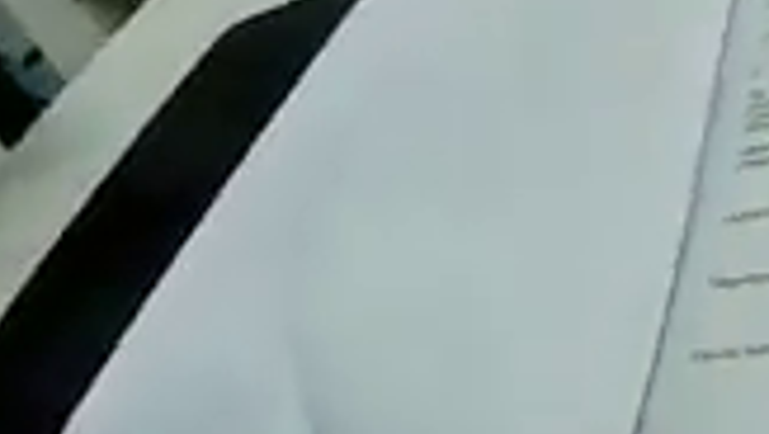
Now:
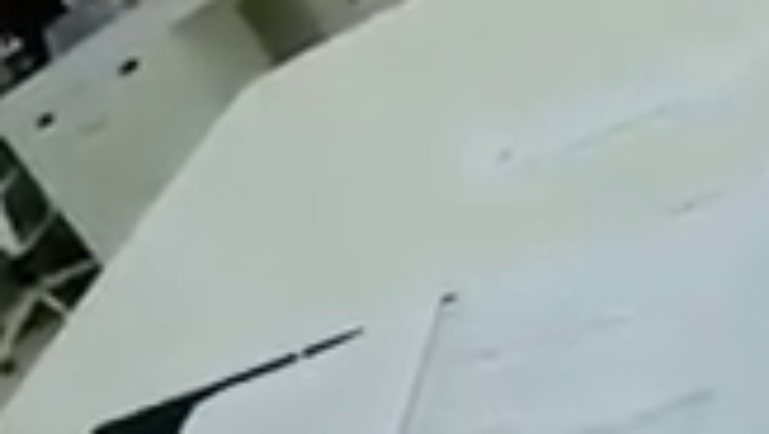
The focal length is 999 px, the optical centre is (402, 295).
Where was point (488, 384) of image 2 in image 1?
out of view
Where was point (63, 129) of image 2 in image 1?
out of view
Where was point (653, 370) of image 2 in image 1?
out of view
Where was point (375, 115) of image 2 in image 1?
out of view
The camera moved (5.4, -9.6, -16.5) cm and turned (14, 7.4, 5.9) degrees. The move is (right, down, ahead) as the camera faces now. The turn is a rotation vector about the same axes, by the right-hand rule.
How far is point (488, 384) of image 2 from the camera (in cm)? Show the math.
In image 1: out of view, so can't triangulate
Depth by eye ≈ 43.1 cm
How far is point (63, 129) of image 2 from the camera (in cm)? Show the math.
In image 1: out of view, so can't triangulate
Depth by eye ≈ 286.7 cm
